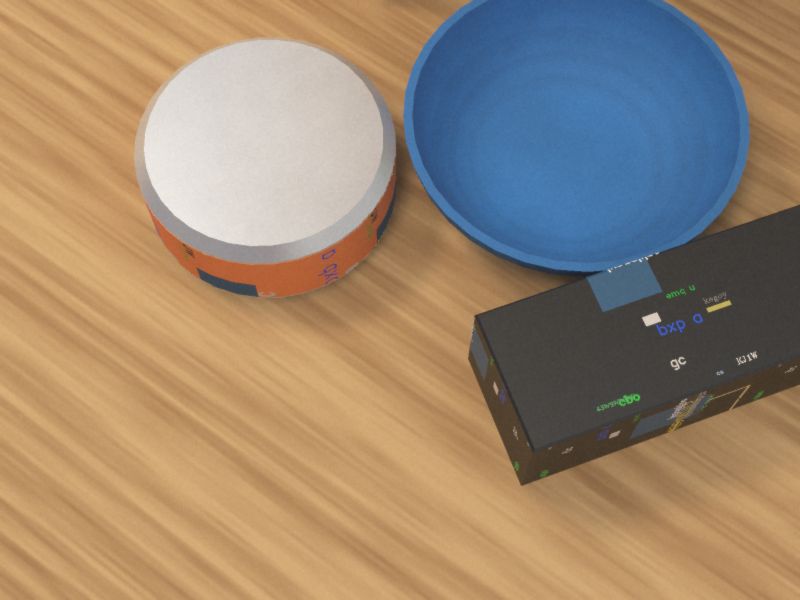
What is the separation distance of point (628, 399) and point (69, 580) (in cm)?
17.7

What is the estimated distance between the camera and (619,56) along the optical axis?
42.7cm

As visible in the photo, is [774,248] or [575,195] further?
[575,195]

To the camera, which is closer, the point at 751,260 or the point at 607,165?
the point at 751,260

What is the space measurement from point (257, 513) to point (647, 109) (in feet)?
0.638

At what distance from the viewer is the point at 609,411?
0.346 metres

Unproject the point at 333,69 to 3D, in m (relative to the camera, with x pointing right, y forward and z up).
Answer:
(-0.022, 0.397, 0.076)

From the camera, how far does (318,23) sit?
17.59 inches

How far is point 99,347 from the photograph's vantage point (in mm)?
395

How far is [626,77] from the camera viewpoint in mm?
427

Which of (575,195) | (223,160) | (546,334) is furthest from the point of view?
(575,195)

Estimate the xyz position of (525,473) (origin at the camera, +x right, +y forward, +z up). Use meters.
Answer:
(0.038, 0.362, -0.052)

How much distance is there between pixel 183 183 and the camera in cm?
38.0

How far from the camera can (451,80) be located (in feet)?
1.370

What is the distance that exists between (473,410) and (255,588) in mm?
88

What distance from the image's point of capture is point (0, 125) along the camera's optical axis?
0.429 meters

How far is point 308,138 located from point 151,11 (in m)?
0.105
